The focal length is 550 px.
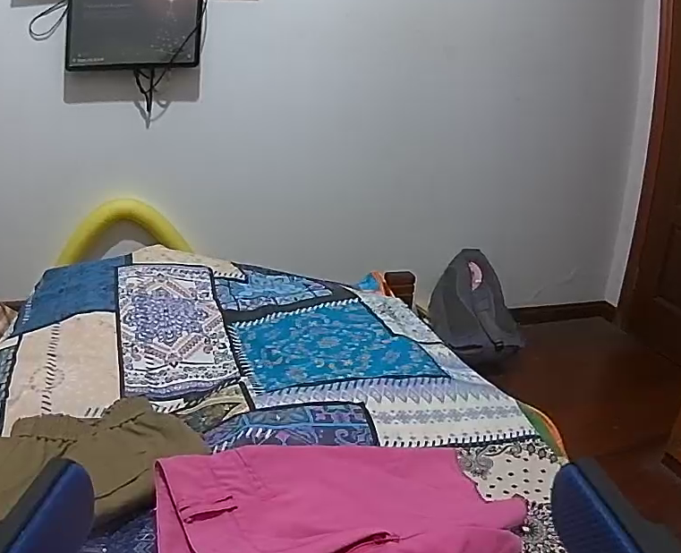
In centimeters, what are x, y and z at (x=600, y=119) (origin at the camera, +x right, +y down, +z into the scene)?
(111.2, -68.3, 210.8)

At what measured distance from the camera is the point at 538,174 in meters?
2.091

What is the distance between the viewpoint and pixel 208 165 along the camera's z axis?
1.667m

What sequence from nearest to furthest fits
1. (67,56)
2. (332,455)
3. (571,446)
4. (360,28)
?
1. (332,455)
2. (67,56)
3. (571,446)
4. (360,28)

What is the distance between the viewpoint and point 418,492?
50.4 cm

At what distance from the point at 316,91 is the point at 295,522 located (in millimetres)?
1511

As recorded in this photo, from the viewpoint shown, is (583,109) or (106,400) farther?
(583,109)

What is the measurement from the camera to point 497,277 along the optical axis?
220.1cm

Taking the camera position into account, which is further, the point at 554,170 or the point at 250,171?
the point at 554,170

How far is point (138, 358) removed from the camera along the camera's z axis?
2.438 feet

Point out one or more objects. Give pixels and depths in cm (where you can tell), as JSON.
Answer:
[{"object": "patchwork quilt", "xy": [302, 348], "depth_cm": 76.7}, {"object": "olive garment", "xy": [33, 473]}]

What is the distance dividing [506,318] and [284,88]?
1.075 m

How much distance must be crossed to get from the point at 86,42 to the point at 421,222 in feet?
4.231

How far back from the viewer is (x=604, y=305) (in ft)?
8.024

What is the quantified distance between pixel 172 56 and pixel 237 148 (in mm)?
365

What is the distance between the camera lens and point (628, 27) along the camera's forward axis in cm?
200.3

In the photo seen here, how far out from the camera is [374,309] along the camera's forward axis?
88.6 centimetres

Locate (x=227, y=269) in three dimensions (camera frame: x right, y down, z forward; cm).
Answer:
(-21.2, -1.4, 102.3)
